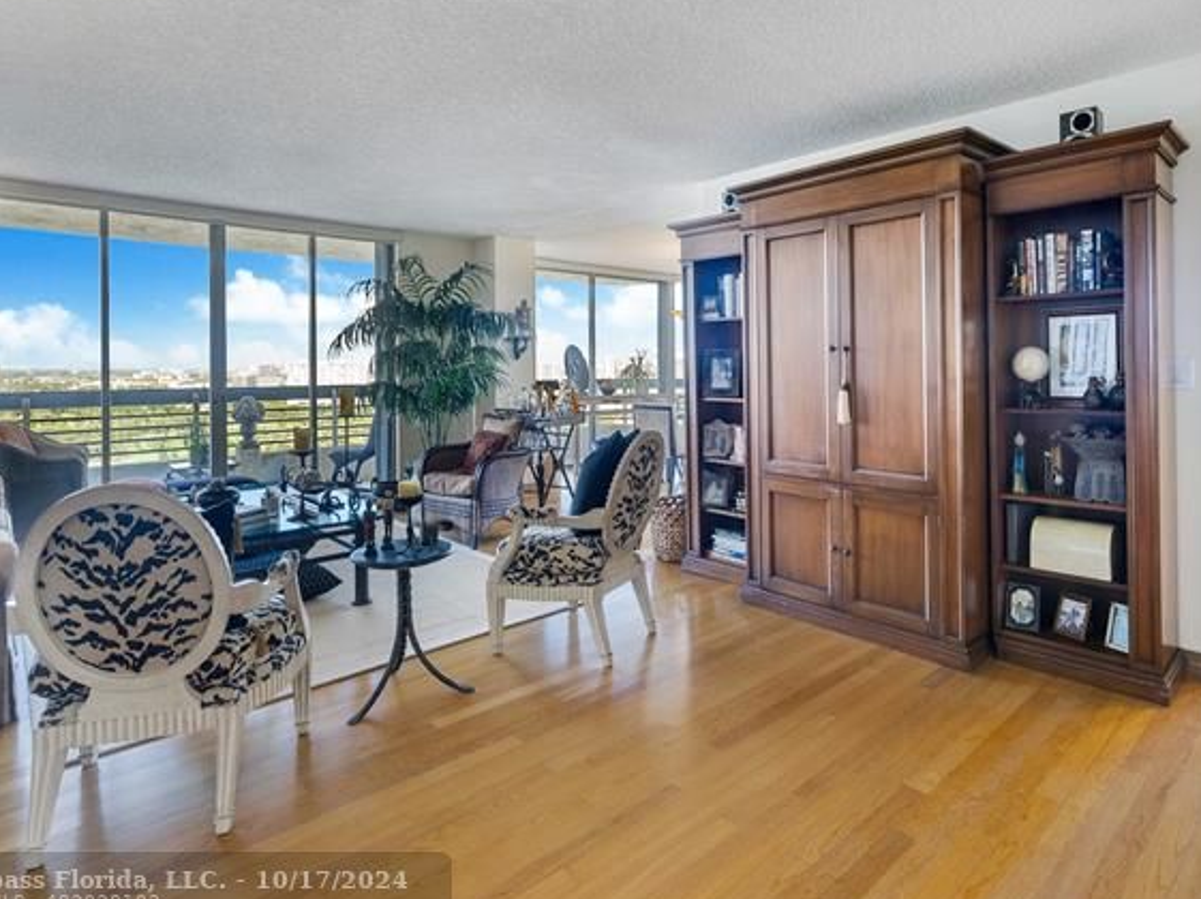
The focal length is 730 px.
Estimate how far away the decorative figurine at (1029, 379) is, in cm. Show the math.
Opposite edges: (1029, 345), (1029, 406)
True span ≈ 27.7 cm
Span in pixels = 406 - 345 = 61 px
Distance = focal length × true span / span in pixels = 730 × 27.7 / 61 = 331.5 cm
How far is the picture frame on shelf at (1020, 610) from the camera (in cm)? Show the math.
Opposite edges: (1022, 583), (1022, 631)
True span ≈ 21.4 cm
Span in pixels = 631 - 583 = 48 px
Distance = focal length × true span / span in pixels = 730 × 21.4 / 48 = 325.5 cm
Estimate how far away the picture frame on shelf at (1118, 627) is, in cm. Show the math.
Opposite edges: (1116, 602), (1116, 651)
True span ≈ 20.7 cm
Span in pixels = 651 - 602 = 49 px
Distance = focal length × true span / span in pixels = 730 × 20.7 / 49 = 308.4 cm
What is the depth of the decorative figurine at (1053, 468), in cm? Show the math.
Opposite edges: (1054, 433), (1056, 497)
True span ≈ 28.9 cm
Span in pixels = √((1056 - 1054)² + (497 - 433)²) = 64 px
Distance = focal length × true span / span in pixels = 730 × 28.9 / 64 = 329.6 cm
